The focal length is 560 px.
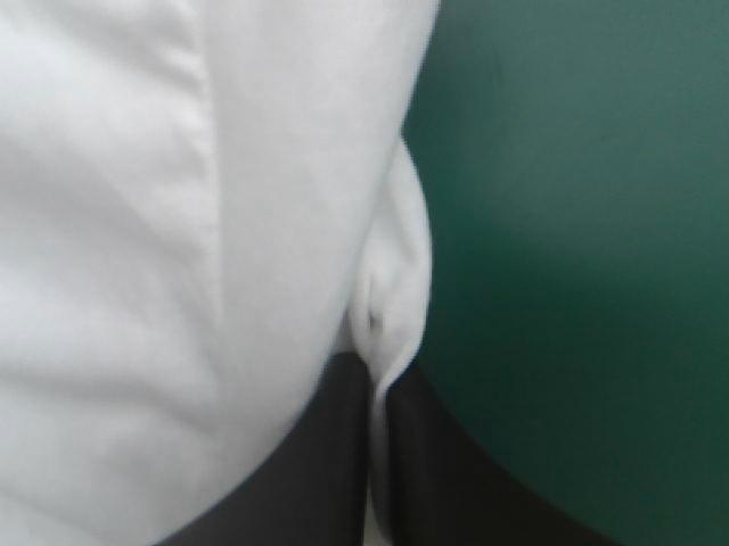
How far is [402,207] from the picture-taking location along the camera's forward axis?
105 millimetres

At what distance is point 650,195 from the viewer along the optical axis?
10.9 centimetres

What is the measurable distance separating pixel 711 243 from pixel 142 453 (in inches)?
4.99

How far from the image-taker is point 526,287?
11.7 cm

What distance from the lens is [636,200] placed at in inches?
4.32

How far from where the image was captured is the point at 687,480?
128mm

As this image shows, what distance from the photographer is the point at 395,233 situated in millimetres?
106

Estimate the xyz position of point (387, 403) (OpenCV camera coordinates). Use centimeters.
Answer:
(0.4, 2.7, 9.8)

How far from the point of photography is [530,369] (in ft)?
0.400

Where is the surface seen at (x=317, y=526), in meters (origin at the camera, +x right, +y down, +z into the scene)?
(-0.005, 0.031, 0.062)

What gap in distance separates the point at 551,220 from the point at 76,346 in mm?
101

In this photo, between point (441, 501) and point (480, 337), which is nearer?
point (441, 501)

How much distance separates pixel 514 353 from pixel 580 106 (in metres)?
0.052

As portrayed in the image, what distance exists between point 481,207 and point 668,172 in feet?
0.115

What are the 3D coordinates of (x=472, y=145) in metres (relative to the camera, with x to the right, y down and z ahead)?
(0.021, -0.020, 0.109)

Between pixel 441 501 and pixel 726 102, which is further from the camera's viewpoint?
pixel 726 102

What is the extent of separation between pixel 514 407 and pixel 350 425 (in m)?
0.051

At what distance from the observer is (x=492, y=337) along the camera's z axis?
0.120 metres

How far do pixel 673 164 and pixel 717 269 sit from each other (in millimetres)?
24

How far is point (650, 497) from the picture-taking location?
13.0 centimetres
